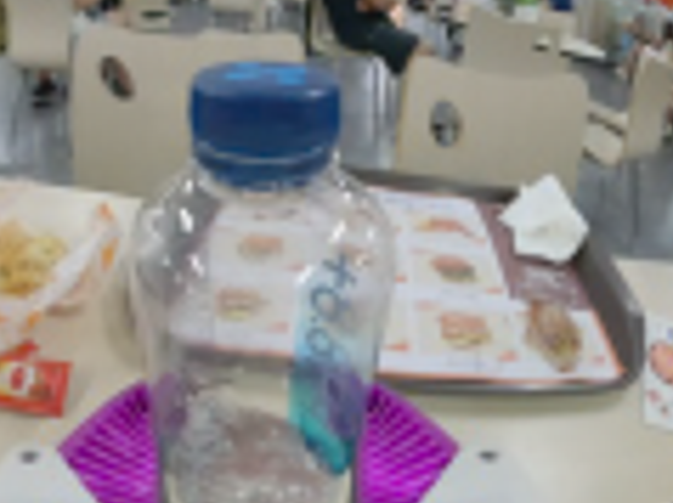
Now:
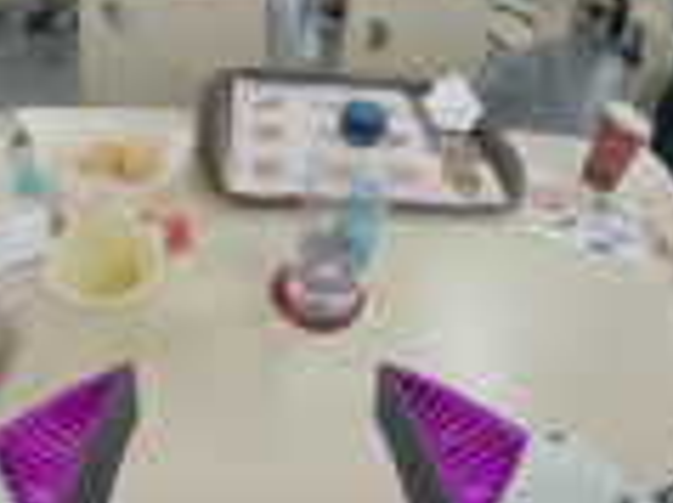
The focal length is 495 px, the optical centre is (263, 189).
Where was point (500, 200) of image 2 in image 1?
[609, 374]
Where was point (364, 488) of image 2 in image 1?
out of view
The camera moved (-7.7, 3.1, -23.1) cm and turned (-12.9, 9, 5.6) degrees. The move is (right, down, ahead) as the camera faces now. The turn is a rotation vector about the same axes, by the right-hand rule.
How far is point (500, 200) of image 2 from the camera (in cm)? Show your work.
Match in image 1: (609, 374)
Lens distortion: too large to triangulate
Depth ≈ 58.5 cm
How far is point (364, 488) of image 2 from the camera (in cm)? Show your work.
Match in image 1: out of view, so can't triangulate
Depth ≈ 32.2 cm
